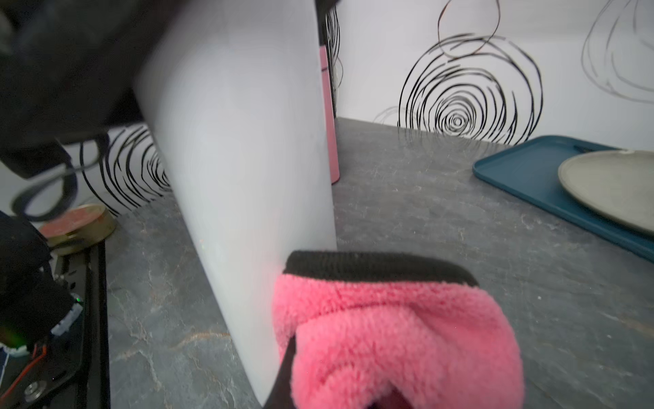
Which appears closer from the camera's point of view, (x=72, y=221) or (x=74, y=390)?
(x=74, y=390)

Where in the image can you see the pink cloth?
(389, 336)

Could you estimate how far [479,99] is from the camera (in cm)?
52.2

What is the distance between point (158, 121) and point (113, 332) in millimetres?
331

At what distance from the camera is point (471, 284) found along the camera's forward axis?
67 millimetres

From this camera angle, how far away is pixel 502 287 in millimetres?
244

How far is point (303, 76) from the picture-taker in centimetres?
7.4

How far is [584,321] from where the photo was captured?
0.682ft

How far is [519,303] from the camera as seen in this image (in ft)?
0.752

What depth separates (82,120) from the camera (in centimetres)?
6.4

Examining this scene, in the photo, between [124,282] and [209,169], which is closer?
[209,169]

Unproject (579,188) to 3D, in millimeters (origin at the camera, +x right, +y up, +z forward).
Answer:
(360, 20, 315)

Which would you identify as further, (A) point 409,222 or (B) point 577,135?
(B) point 577,135

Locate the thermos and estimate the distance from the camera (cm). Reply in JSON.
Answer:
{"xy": [240, 159], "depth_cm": 7.3}

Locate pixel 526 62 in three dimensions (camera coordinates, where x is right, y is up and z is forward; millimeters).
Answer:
(402, 256, 443)

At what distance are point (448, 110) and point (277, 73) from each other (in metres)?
0.642

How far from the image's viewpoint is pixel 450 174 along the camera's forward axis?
1.397 ft

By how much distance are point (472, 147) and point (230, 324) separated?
0.559 m

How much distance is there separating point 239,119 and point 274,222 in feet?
0.115
